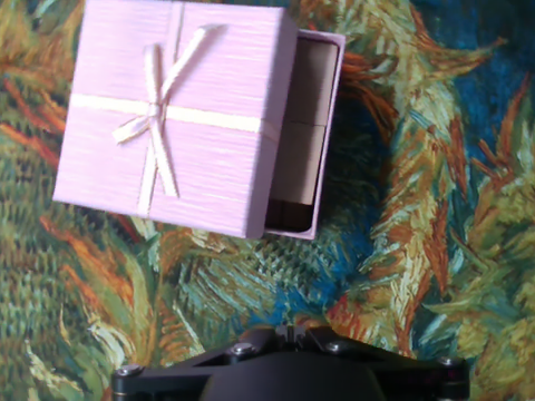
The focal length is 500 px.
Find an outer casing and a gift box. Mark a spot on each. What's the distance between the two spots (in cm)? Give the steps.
Outer casing: pixel (173, 117), depth ≈ 34.1 cm
Gift box: pixel (313, 133), depth ≈ 36.2 cm
Difference in the image plane ≈ 9.6 cm
Depth difference = 36.2 − 34.1 = 2.1 cm
Total distance = √(difference in the image plane² + depth difference²) = √(9.6² + 2.1²) = 9.8 cm
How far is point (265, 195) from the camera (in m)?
0.35
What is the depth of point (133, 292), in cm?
42.9
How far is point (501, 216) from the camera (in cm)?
43.0
